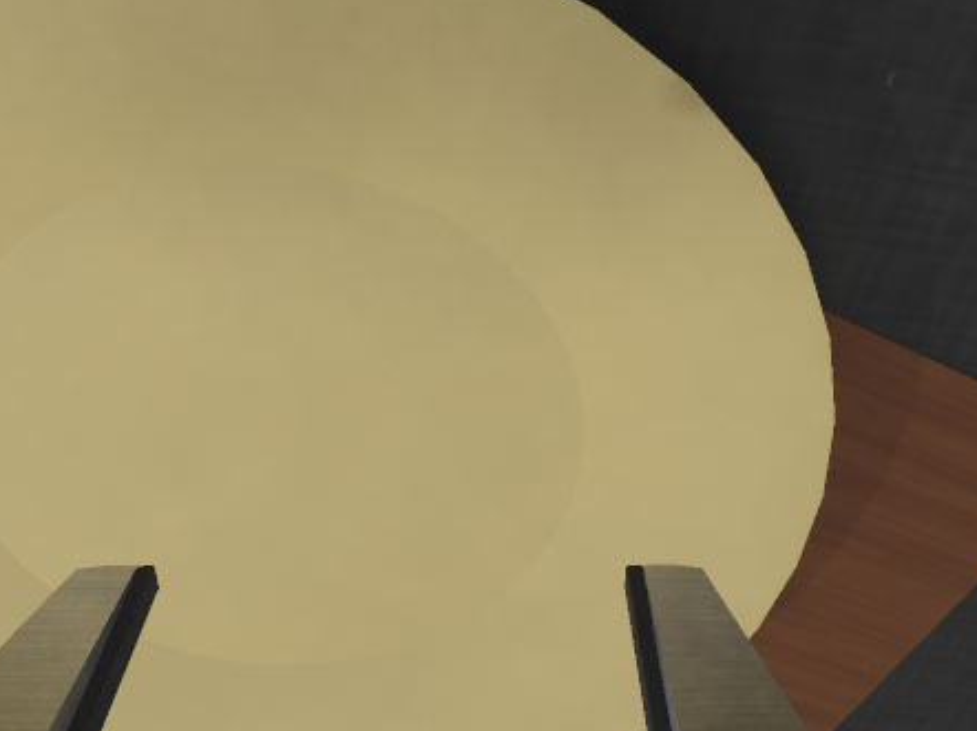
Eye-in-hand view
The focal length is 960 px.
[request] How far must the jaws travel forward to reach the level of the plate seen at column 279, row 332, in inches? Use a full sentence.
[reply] In the pointing direction, the distance still to close between the jaws and the plate seen at column 279, row 332 is 3.0in.
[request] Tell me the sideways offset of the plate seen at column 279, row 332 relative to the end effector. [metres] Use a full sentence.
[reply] The arm's lateral step to align the jaws with the plate seen at column 279, row 332 is 0.031m left.
